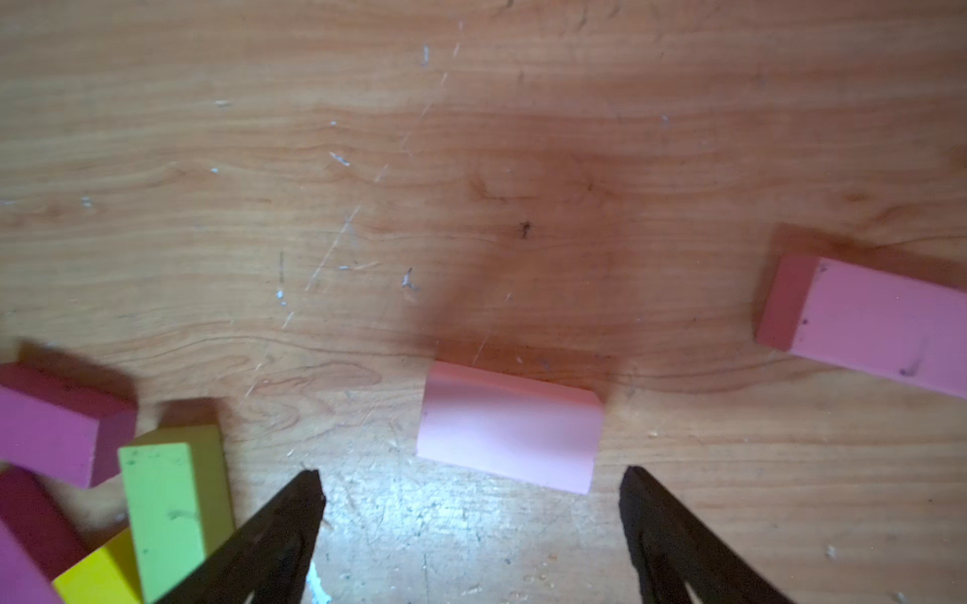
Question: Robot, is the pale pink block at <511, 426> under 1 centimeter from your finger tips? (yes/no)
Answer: no

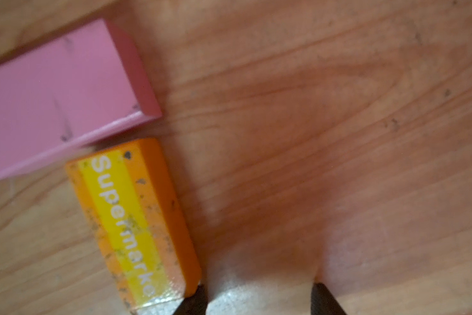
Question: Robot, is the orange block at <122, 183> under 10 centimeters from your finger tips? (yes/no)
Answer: yes

